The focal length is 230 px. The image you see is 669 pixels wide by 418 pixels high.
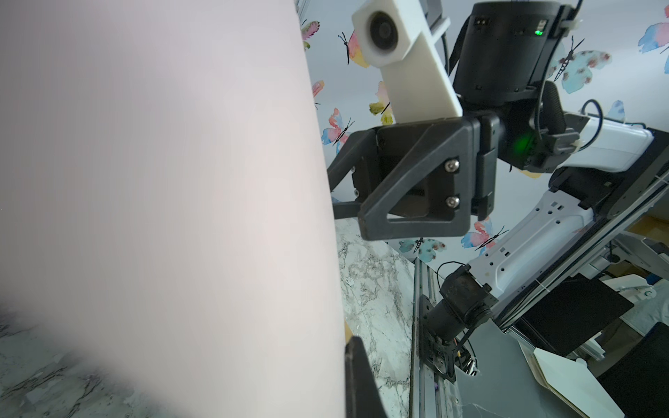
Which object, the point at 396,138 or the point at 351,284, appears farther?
the point at 351,284

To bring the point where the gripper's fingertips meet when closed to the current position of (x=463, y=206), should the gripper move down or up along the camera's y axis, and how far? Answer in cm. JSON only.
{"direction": "up", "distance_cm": 5.4}

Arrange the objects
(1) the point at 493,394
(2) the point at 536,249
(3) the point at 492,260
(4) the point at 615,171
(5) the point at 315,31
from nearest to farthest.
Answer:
1. (4) the point at 615,171
2. (2) the point at 536,249
3. (3) the point at 492,260
4. (1) the point at 493,394
5. (5) the point at 315,31

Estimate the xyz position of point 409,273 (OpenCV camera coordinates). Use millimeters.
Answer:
(211, 167, 688)

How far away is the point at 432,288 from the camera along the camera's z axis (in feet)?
2.261

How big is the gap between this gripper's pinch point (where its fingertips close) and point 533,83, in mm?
199

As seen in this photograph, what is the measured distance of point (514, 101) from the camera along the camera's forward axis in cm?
16.9

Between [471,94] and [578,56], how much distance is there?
0.666 m

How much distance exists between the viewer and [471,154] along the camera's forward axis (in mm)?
124

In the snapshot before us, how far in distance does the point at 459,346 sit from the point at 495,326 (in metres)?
0.397

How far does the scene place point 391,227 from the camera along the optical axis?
12.3cm

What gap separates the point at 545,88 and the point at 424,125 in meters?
0.115

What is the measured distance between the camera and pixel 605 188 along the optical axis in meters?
0.340

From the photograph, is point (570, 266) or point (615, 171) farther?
point (570, 266)

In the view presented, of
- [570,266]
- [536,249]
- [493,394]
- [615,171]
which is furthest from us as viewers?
[570,266]

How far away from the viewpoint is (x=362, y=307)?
1.500 feet

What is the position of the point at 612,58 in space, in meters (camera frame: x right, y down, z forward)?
(0.635, -0.336, 0.541)

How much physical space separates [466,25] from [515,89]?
2.59 inches

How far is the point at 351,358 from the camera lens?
7.7 cm

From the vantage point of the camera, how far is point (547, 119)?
0.614 feet

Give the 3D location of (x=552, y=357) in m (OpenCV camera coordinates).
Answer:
(0.638, 0.402, 0.697)

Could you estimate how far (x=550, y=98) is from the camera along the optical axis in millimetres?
180

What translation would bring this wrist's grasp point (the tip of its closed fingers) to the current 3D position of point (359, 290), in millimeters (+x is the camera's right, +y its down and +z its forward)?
(45, 103, 399)

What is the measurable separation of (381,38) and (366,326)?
40.9 centimetres

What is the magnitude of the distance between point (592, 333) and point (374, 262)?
704mm

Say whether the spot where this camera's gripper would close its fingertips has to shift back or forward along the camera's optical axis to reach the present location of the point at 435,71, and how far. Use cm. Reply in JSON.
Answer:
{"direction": "forward", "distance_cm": 3.1}

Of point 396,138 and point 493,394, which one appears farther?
point 493,394
